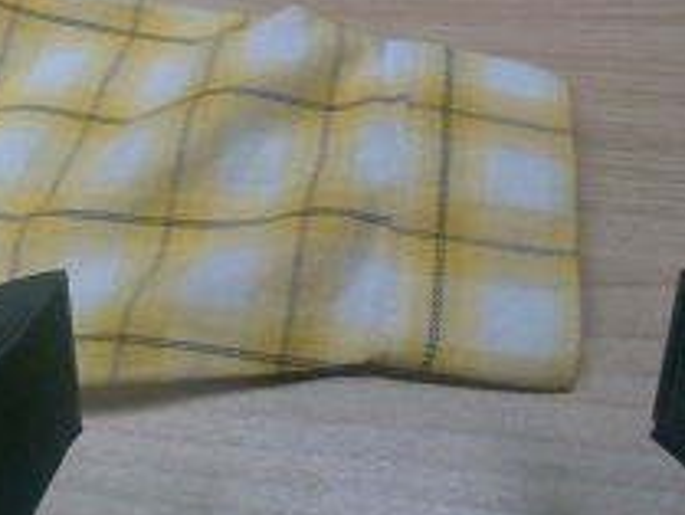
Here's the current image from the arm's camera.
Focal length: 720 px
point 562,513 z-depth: 12.1 centimetres
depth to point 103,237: 14.0 centimetres
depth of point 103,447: 12.6 centimetres
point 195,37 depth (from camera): 17.4 centimetres
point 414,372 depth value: 13.3 centimetres
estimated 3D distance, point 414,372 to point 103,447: 5.8 centimetres
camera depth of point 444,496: 12.2 centimetres
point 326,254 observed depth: 13.4 centimetres
